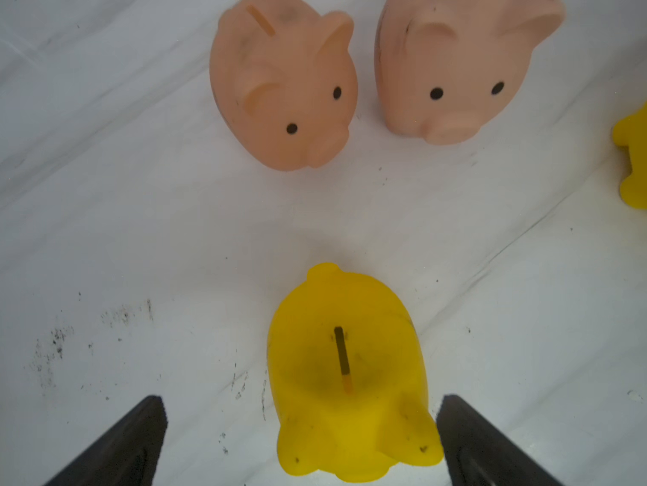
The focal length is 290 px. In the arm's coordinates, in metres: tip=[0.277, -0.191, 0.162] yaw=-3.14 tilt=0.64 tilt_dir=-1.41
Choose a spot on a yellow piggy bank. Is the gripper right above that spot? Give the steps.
Yellow piggy bank: pixel (345, 359)
Going straight down, the gripper lands at: (316, 371)
Gap right in the picture ≈ 0.015 m
Gap up in the picture ≈ 0.006 m
Picture right, in the arm's axes = (cos(yaw), sin(yaw)) = (cos(-3.14), sin(-3.14)) = (-1.000, -0.002)
Picture up, in the arm's axes = (-sin(yaw), cos(yaw)) = (0.002, -1.000)
Move = gap right · picture right + gap up · picture up = 0.015 · (-1.000, -0.002) + 0.006 · (0.002, -1.000) = (-0.015, -0.006) m
Goal = tip + move = (0.277, -0.191) + (-0.015, -0.006) = (0.262, -0.197) m
Length of the move = √((-0.015)² + (-0.006)²) = 0.016 m
Lined up (within 0.02 m)? 0.016 < 0.02, so yes
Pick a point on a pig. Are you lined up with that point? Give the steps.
Pig: pixel (282, 68)
Going straight down, the gripper lands at: (316, 371)
Gap right in the picture ≈ -0.018 m
Gap up in the picture ≈ 0.161 m
Picture right, in the arm's axes = (cos(yaw), sin(yaw)) = (cos(-3.14), sin(-3.14)) = (-1.000, -0.002)
Picture up, in the arm's axes = (-sin(yaw), cos(yaw)) = (0.002, -1.000)
Move = gap right · picture right + gap up · picture up = -0.018 · (-1.000, -0.002) + 0.161 · (0.002, -1.000) = (0.018, -0.161) m
Goal = tip + move = (0.277, -0.191) + (0.018, -0.161) = (0.295, -0.352) m
Length of the move = √(0.018² + (-0.161)²) = 0.162 m
Lined up (within 0.02 m)? 0.162 ≥ 0.02, so no
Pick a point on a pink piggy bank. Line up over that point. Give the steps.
Pink piggy bank: pixel (453, 48)
Going straight down, the gripper lands at: (316, 371)
Gap right in the picture ≈ 0.082 m
Gap up in the picture ≈ 0.169 m
Picture right, in the arm's axes = (cos(yaw), sin(yaw)) = (cos(-3.14), sin(-3.14)) = (-1.000, -0.002)
Picture up, in the arm's axes = (-sin(yaw), cos(yaw)) = (0.002, -1.000)
Move = gap right · picture right + gap up · picture up = 0.082 · (-1.000, -0.002) + 0.169 · (0.002, -1.000) = (-0.082, -0.169) m
Goal = tip + move = (0.277, -0.191) + (-0.082, -0.169) = (0.195, -0.360) m
Length of the move = √((-0.082)² + (-0.169)²) = 0.188 m
Lined up to begin with (within 0.02 m)? 0.188 ≥ 0.02, so no
